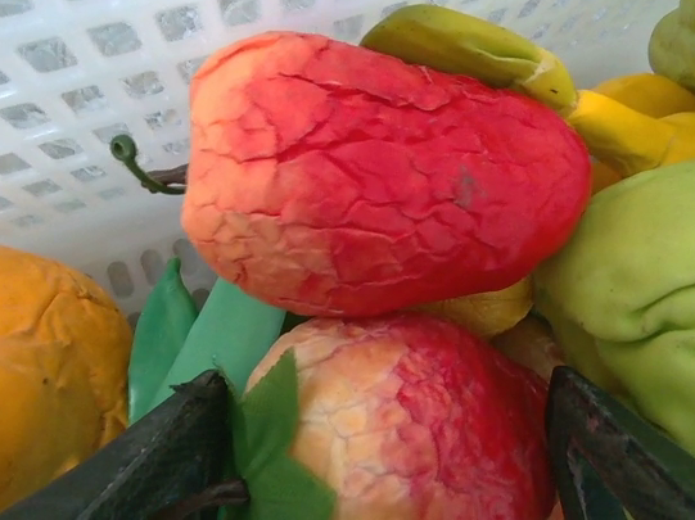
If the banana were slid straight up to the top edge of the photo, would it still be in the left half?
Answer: no
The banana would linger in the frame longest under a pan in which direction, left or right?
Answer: right
